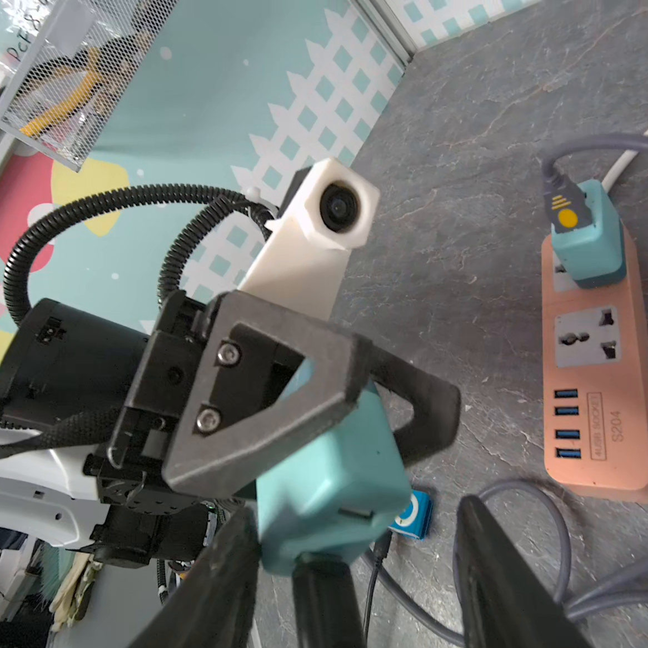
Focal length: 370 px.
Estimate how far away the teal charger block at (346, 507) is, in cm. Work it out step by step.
Actual size ≈ 2.9 cm
Edge pixels: (297, 450), (374, 540)
Apparent size = √((374 − 297)² + (540 − 450)²) = 118 px
Distance from the camera = focal length × actual size ÷ apparent size = 370 × 2.9 ÷ 118 = 9.1 cm
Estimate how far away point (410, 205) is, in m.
0.47
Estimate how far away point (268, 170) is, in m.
0.68
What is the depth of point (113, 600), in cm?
59.9
